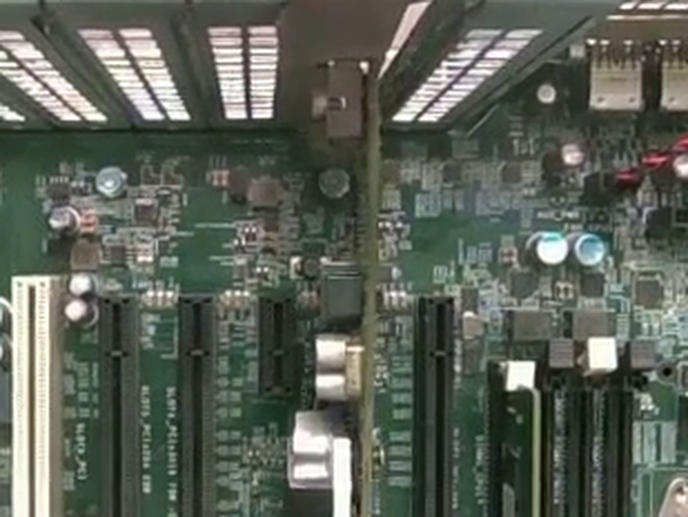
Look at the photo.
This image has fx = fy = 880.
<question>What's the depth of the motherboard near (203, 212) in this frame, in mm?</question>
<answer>229</answer>
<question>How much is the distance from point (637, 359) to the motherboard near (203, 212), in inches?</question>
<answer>4.5</answer>
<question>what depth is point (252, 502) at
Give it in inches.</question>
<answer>9.0</answer>
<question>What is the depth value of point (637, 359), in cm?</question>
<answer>22.0</answer>
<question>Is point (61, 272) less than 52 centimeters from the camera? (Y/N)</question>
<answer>Y.</answer>
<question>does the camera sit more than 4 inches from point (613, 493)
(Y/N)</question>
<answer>Y.</answer>
